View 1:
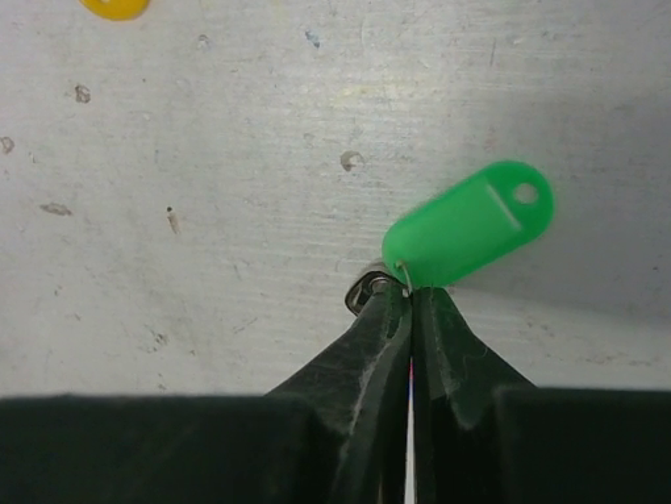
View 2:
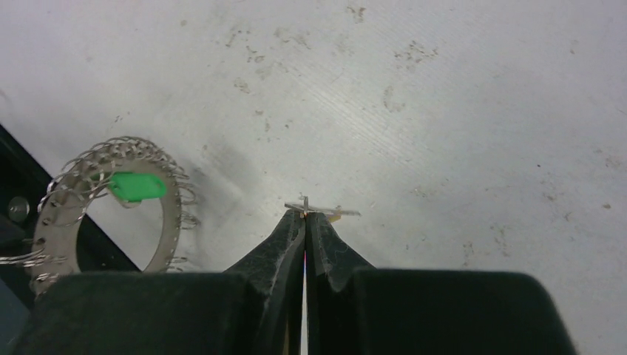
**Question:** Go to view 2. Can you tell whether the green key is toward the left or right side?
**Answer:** left

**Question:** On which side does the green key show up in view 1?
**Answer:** right

